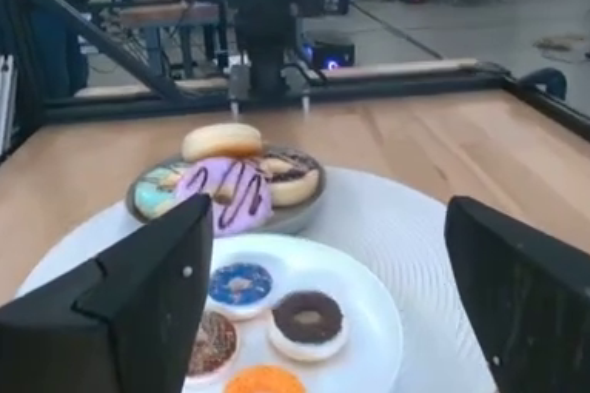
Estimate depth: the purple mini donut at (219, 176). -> It's 17.2 in away.
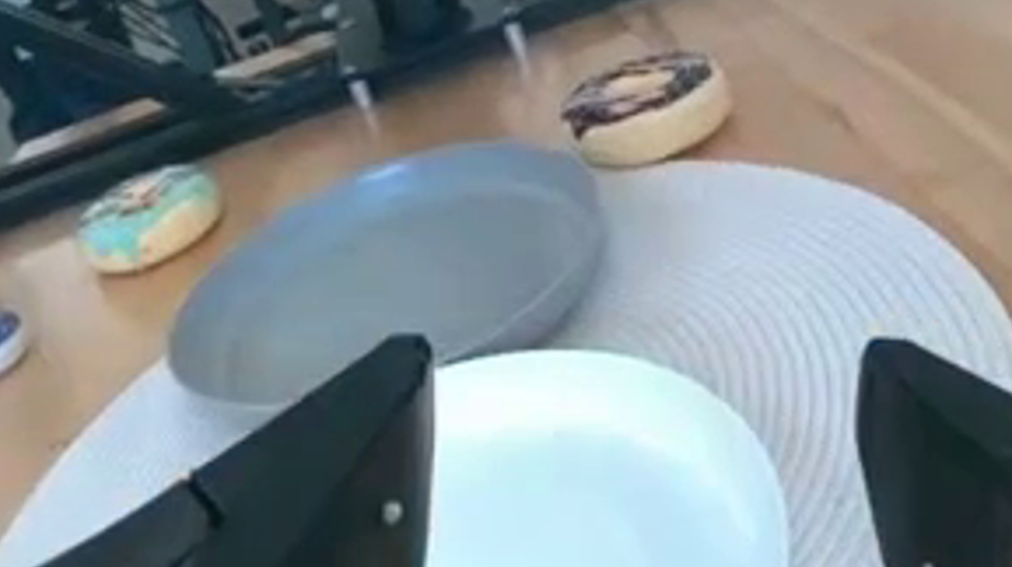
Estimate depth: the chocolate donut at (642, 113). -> It's 21.2 in away.
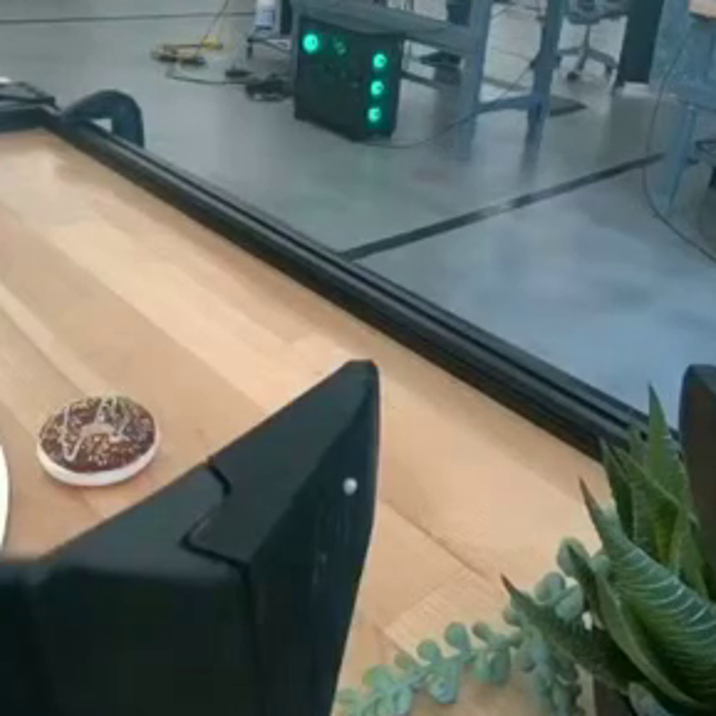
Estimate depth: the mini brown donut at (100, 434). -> It's 13.7 in away.
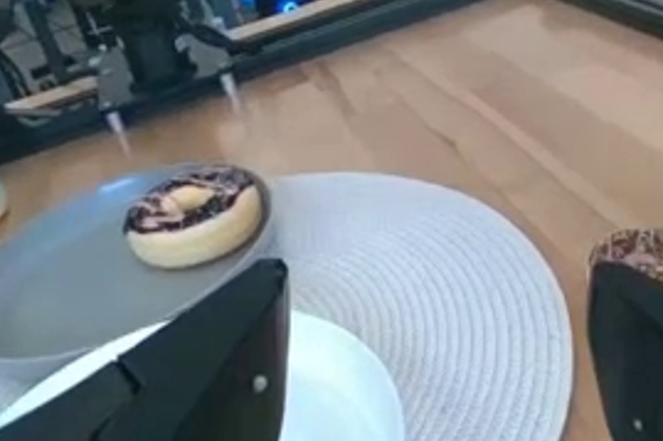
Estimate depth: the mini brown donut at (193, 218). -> It's 18.0 in away.
